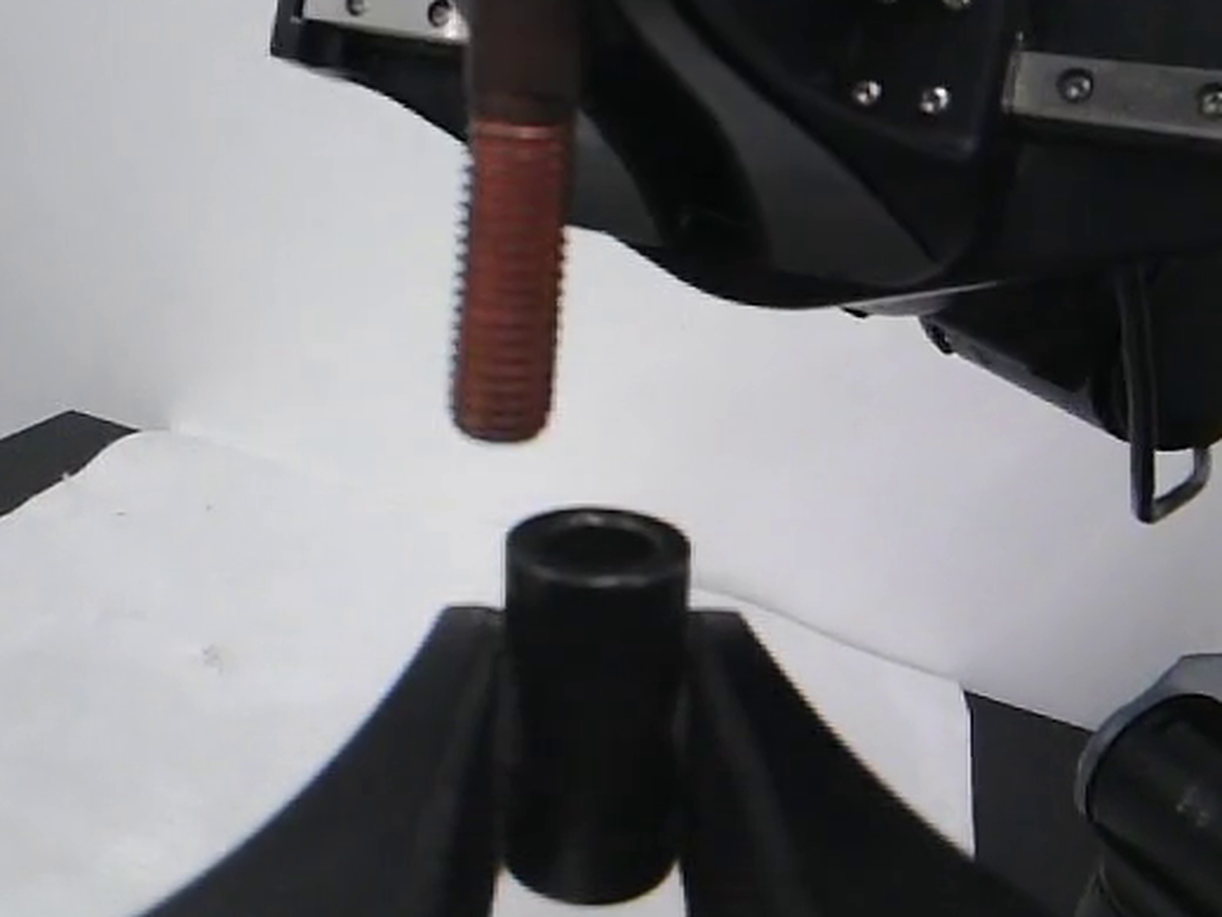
[request] depth from camera for the black sleeve
(in m) Use a full sentence.
[reply] The camera is separated from the black sleeve by 0.100 metres.
[request] Any idea how wide the black sleeve is? (in m) Use a full sentence.
[reply] The span of the black sleeve from edge to edge is 0.014 metres.
[request] If you measured the black sleeve with a tape, what would you get along its longest side? (in m) Use a full sentence.
[reply] In the real world, the longest dimension of the black sleeve is about 0.035 metres.
